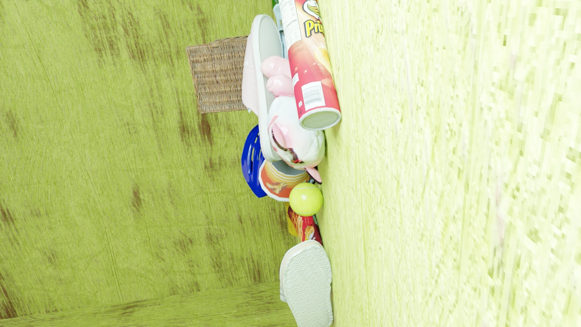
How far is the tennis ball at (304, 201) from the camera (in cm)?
80.4
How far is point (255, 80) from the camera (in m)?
0.75
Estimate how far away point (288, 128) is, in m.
0.63
